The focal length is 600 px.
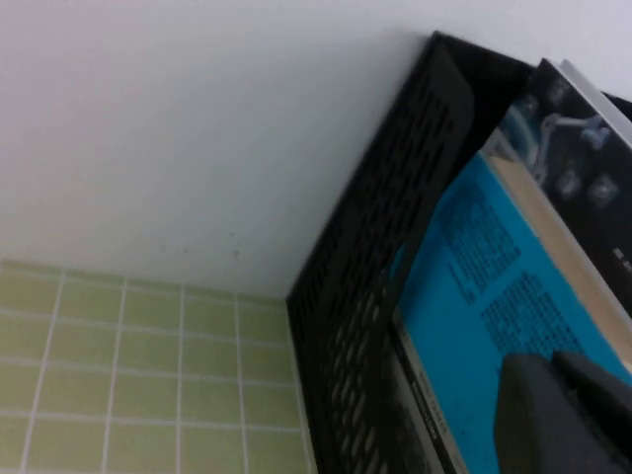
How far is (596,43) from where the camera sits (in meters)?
0.449

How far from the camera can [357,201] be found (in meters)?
0.479

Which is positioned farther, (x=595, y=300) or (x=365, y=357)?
(x=365, y=357)

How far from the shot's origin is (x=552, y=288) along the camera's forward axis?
1.005 ft

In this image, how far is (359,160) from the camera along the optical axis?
19.19 inches

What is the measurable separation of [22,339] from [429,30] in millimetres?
367

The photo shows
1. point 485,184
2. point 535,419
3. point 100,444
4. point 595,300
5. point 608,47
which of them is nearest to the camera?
point 535,419

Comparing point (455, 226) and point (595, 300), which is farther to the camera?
point (455, 226)

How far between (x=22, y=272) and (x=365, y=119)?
300mm

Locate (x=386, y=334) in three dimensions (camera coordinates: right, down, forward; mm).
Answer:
(49, 64, 423)

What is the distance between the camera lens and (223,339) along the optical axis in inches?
20.38

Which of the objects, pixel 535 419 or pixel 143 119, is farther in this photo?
pixel 143 119

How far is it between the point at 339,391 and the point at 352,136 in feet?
0.641

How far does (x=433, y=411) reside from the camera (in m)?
0.363

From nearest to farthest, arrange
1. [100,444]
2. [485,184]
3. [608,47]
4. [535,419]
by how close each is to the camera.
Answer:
[535,419], [485,184], [100,444], [608,47]

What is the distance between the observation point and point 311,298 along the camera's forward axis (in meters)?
0.529

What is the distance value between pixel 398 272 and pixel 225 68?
183 mm

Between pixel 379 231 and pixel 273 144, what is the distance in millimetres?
108

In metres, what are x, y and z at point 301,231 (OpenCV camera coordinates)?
(-0.014, -0.010, 0.528)

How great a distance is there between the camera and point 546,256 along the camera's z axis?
31.5 cm

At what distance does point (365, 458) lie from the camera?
391mm

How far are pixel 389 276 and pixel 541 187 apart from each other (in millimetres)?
112

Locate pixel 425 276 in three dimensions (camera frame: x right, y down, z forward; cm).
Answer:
(7.2, 2.2, 39.9)
